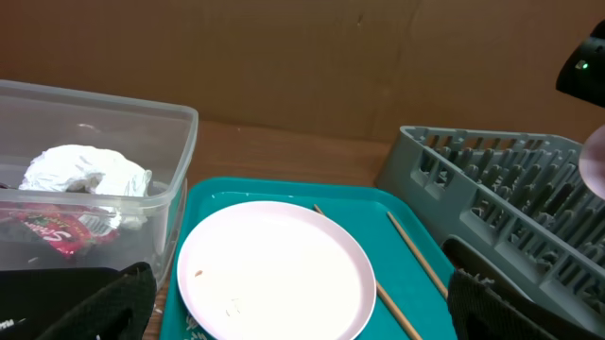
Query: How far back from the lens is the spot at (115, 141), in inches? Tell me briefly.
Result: Estimated at 14.0 inches.
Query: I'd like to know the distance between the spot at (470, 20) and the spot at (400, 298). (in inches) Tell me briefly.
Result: approx 21.3 inches
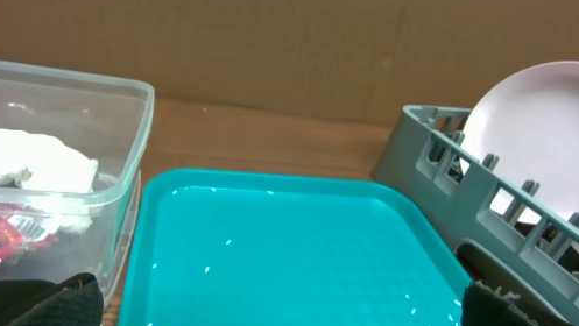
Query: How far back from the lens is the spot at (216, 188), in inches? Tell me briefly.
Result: Estimated at 16.0 inches.
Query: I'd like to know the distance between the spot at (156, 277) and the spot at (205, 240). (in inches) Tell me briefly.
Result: approx 2.3 inches
